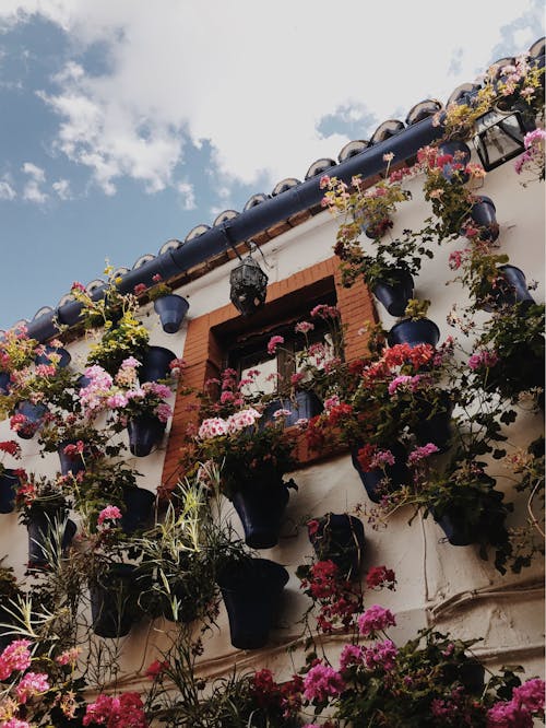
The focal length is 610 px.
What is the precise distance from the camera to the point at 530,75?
439 cm

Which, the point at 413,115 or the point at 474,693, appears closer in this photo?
the point at 474,693

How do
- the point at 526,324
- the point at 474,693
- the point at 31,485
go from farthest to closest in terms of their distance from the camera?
the point at 31,485 > the point at 526,324 > the point at 474,693

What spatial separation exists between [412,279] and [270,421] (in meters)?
1.38

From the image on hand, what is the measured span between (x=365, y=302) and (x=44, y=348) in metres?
3.01

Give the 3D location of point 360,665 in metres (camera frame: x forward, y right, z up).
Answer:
(2.48, 0.36, -1.22)

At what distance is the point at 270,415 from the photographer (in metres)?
4.17

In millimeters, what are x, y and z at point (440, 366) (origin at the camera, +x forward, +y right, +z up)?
(3369, 927, -15)

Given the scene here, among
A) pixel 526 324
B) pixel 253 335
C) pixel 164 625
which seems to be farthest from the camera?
pixel 253 335

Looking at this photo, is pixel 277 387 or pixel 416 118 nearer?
pixel 277 387

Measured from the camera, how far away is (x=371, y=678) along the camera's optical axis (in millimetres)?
2389

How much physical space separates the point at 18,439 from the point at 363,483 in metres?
3.55

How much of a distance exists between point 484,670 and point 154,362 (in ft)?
10.9

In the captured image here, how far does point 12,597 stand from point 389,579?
2.50m

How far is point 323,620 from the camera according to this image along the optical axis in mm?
2703

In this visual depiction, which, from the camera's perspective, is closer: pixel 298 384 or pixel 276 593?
pixel 276 593

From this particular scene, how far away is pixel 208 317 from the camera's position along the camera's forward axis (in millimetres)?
5305

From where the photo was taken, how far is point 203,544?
3.03 meters

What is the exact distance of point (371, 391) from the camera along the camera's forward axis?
3.22 m

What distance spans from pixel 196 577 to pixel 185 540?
0.71 ft

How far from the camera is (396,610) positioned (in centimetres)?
285

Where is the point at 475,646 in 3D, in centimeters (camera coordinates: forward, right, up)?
(256, 85, -118)

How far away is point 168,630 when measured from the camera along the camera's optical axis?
134 inches
